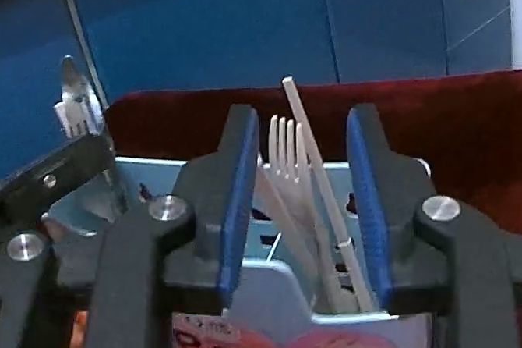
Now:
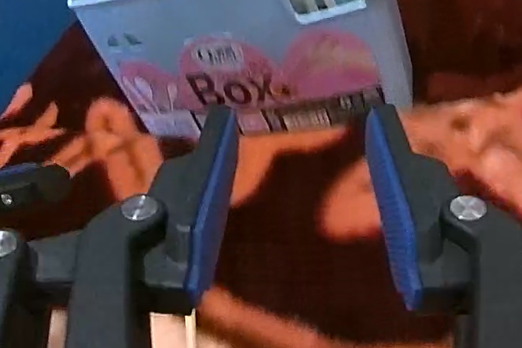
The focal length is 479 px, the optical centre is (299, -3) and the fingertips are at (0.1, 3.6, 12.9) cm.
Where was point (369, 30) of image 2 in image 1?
[398, 334]
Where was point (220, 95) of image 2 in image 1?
out of view
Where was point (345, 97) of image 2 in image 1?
out of view
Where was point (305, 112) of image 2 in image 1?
out of view
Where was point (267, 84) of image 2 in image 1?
out of view
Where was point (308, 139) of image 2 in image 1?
out of view
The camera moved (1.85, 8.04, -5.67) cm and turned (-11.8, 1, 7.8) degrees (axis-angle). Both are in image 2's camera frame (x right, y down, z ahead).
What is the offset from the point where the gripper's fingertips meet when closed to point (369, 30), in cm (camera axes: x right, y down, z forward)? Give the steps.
Match in image 1: (398, 334)
Lens distortion: too large to triangulate
Depth ≈ 24.1 cm
Right of the camera = (x - centre x) * depth / focal length = (369 - 299) * 24.1 / 479 = 3.5 cm
Down from the camera = (y - centre y) * depth / focal length = (30 - (-3)) * 24.1 / 479 = 1.7 cm
From the fingertips = (right, down, depth) - fingertips = (3.5, 1.7, 24.1) - (0.1, 3.6, 12.9) = (3.4, -1.9, 11.2) cm
Between the fingers? no
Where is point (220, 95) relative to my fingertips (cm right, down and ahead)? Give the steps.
Match in image 1: out of view, so can't triangulate
Depth ≈ 27.4 cm
Right of the camera ≈ -4.6 cm
Down from the camera ≈ 5.8 cm
From the fingertips = (right, down, depth) - fingertips = (-4.6, 5.8, 27.4) - (0.1, 3.6, 12.9) = (-4.7, 2.2, 14.5) cm
Between the fingers? no
